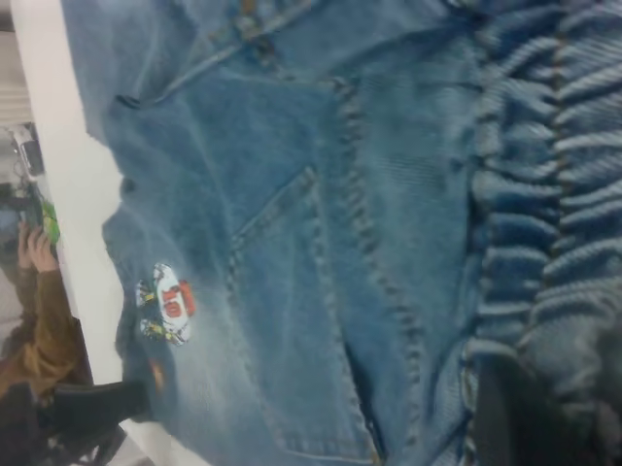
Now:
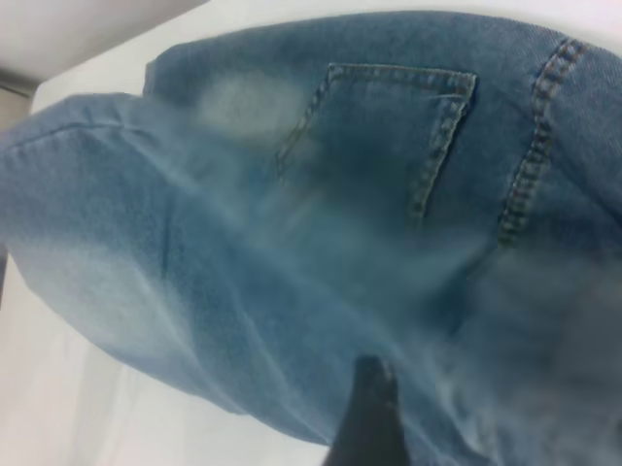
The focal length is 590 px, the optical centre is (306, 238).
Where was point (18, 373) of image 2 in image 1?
[84, 273]
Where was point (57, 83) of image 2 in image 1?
out of view
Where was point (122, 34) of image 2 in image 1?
out of view
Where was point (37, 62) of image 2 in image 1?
out of view
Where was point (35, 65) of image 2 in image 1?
out of view
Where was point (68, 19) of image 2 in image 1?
out of view
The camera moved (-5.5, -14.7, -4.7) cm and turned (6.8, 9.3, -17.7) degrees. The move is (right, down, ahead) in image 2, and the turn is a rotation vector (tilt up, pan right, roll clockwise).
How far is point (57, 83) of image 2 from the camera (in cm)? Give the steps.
Same point in image 1: out of view, so can't triangulate
Estimated depth ≈ 80.4 cm
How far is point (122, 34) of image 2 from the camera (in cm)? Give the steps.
Same point in image 1: out of view, so can't triangulate
Estimated depth ≈ 70.4 cm
